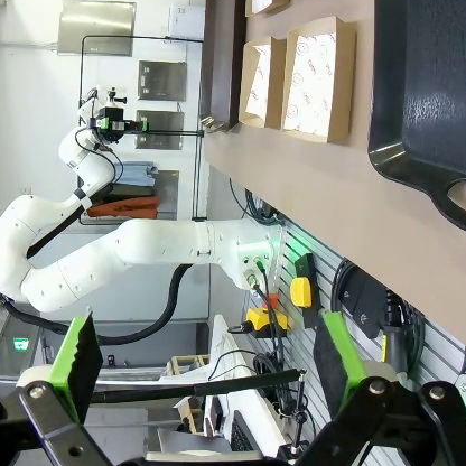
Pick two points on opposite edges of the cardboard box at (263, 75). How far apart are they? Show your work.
Physical size ≈ 15.1 cm
Edges: (259, 127), (266, 37)
Size in pixels = √((266 − 259)² + (127 − 37)²) = 90 px
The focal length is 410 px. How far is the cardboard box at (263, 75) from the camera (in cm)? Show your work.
Depth = focal length × physical size ÷ size in pixels = 410 × 15.1 ÷ 90 = 68.8 cm
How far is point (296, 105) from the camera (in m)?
0.515
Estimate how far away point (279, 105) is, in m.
0.602
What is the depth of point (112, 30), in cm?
398.9
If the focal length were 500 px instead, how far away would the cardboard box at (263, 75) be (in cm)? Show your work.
Depth = focal length × physical size ÷ size in pixels = 500 × 15.1 ÷ 90 = 83.9 cm
